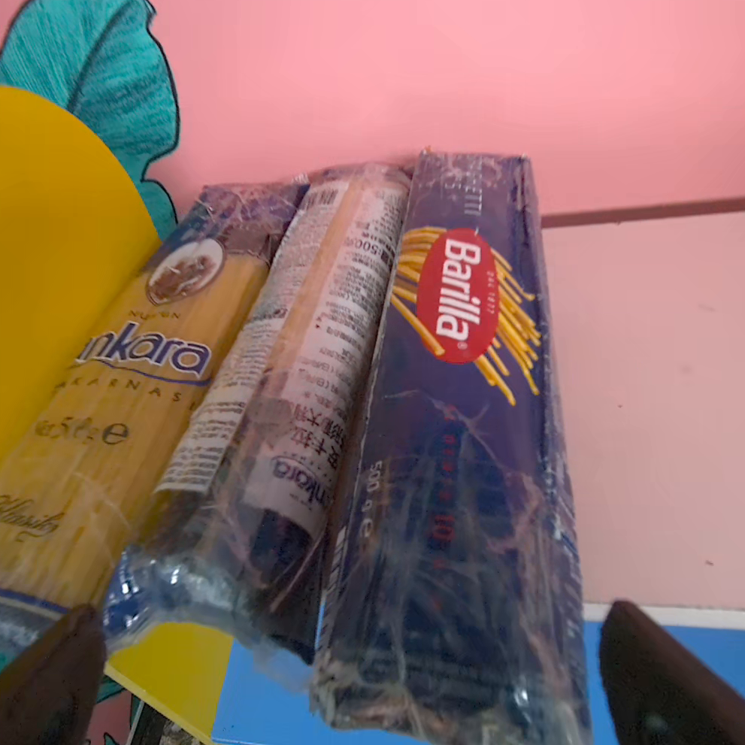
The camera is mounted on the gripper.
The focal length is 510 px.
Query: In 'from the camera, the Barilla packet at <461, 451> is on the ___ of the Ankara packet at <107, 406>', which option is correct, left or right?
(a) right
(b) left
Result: a
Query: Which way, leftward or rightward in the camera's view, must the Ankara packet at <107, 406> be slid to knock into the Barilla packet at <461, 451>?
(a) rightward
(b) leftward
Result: a
